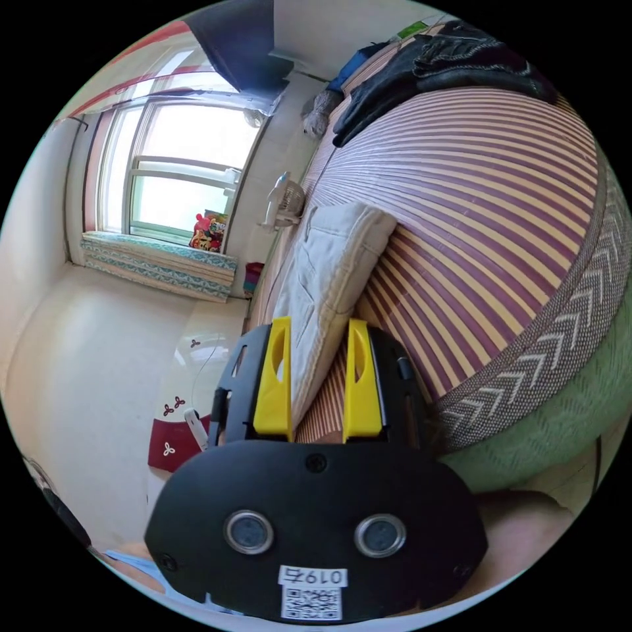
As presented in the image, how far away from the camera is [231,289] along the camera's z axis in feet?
8.679

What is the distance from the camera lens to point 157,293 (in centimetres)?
219.1

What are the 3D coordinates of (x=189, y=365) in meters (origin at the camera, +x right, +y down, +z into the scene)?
(-1.419, 0.495, 1.708)

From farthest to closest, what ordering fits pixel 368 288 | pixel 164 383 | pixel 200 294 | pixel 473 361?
1. pixel 200 294
2. pixel 164 383
3. pixel 368 288
4. pixel 473 361

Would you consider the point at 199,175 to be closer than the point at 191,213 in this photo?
Yes

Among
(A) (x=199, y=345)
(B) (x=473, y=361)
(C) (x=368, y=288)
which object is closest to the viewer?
(B) (x=473, y=361)

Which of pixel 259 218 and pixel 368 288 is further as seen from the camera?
pixel 259 218

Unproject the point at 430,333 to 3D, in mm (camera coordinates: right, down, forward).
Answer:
(93, 11, 136)

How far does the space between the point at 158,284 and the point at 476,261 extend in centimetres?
324.0

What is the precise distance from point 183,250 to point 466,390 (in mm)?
2914

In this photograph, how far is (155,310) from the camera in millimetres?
1997

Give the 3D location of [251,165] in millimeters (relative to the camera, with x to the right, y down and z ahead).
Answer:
(-760, -1745, 1576)

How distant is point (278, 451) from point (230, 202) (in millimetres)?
2756

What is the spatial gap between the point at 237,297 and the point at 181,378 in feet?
5.069

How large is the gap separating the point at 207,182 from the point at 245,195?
69.9 centimetres

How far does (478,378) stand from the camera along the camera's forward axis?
0.294 ft

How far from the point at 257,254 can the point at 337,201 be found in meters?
2.185

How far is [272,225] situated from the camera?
1057mm

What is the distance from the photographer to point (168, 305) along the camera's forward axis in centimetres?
215.7

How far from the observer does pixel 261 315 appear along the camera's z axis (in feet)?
4.670

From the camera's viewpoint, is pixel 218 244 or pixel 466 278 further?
pixel 218 244

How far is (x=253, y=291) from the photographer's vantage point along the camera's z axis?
8.845 feet

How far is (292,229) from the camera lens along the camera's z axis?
45.69 inches
